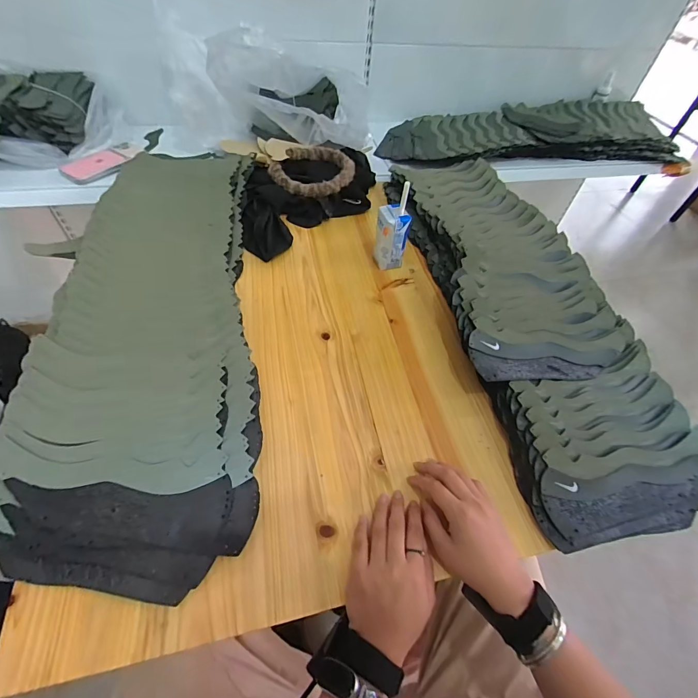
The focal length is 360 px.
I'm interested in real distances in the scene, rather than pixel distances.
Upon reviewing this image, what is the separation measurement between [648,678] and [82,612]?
168.6 centimetres

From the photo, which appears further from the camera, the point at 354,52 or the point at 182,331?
the point at 354,52

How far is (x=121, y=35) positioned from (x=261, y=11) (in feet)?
1.22

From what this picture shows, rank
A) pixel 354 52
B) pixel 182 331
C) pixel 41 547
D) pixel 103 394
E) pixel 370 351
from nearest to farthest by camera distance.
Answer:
1. pixel 41 547
2. pixel 103 394
3. pixel 182 331
4. pixel 370 351
5. pixel 354 52

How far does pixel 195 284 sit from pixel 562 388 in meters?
0.55

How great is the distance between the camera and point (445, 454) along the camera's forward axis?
0.47m

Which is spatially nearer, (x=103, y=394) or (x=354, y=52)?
(x=103, y=394)

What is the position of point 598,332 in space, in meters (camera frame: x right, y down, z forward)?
(0.402, -0.027, 0.582)

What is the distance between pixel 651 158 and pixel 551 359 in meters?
1.46

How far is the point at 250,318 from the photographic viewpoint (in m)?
0.58

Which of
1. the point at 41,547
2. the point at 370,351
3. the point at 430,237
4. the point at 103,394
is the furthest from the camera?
the point at 430,237

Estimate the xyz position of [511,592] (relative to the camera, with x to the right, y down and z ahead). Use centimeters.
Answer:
(15.9, 23.7, 35.8)

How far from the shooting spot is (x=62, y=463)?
1.322ft

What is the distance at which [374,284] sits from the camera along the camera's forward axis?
651mm

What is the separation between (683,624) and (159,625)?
1582 millimetres

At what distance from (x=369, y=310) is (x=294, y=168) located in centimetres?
45.5

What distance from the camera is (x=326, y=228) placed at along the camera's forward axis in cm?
75.2

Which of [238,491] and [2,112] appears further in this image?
[2,112]

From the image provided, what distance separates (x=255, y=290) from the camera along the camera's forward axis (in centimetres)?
61.8

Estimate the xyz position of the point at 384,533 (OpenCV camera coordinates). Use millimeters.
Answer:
(38, 197, 392)

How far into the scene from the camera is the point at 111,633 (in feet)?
1.14

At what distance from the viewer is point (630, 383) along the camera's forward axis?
57.1 centimetres

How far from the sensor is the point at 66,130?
80.6 centimetres
